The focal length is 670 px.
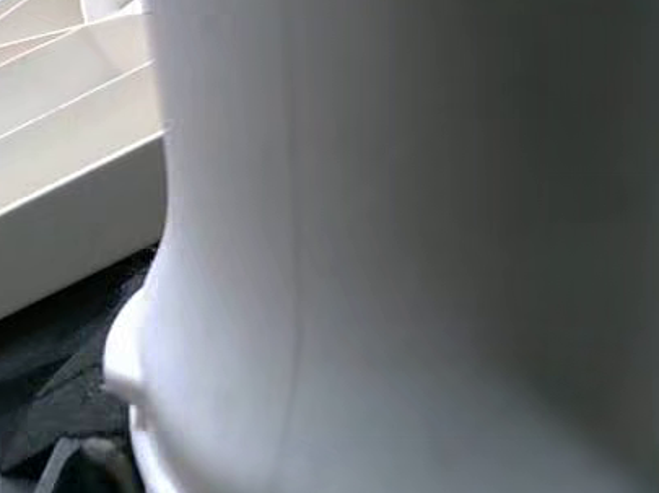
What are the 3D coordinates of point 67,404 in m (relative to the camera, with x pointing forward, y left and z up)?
(0.068, 0.026, -0.016)

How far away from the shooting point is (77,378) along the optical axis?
2.80 inches

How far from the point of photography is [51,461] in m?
0.063

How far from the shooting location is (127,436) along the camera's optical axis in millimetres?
65

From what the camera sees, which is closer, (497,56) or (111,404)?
(497,56)

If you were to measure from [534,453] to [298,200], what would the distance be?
0.030 meters

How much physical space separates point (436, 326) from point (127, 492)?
1.39 inches

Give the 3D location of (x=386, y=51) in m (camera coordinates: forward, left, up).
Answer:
(0.044, -0.004, 0.013)

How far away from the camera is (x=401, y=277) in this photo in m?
0.053

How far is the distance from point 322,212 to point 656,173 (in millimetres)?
27

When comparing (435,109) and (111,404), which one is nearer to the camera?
(435,109)

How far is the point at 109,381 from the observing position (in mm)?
67

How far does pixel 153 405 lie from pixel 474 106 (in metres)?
0.042

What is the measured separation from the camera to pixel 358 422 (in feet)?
0.188

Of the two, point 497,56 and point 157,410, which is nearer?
point 497,56

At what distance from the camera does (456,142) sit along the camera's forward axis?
0.047 m

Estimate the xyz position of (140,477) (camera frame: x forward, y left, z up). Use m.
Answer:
(0.066, 0.018, -0.022)

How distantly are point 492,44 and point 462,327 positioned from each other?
2.3 centimetres

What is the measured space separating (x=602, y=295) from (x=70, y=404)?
5.2 cm

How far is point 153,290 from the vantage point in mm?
67

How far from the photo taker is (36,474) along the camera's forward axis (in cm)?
6.3
